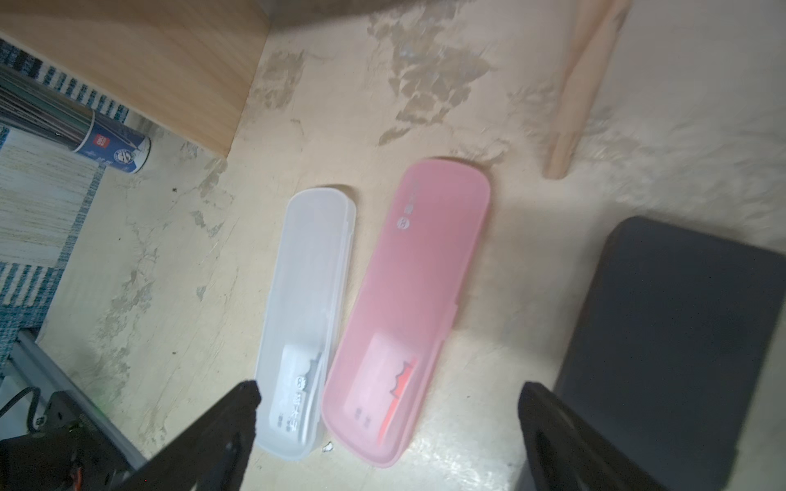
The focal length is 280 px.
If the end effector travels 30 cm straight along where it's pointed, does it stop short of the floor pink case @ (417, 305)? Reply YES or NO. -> NO.
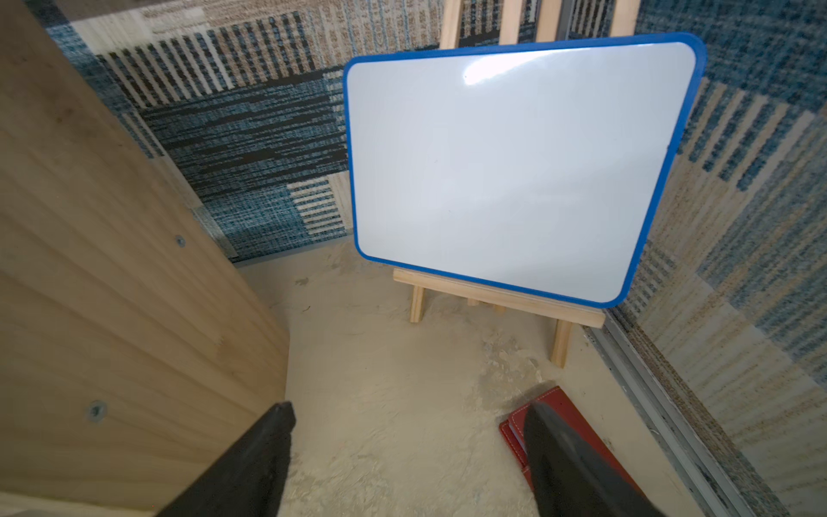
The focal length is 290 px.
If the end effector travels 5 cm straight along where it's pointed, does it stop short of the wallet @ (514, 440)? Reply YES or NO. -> YES.
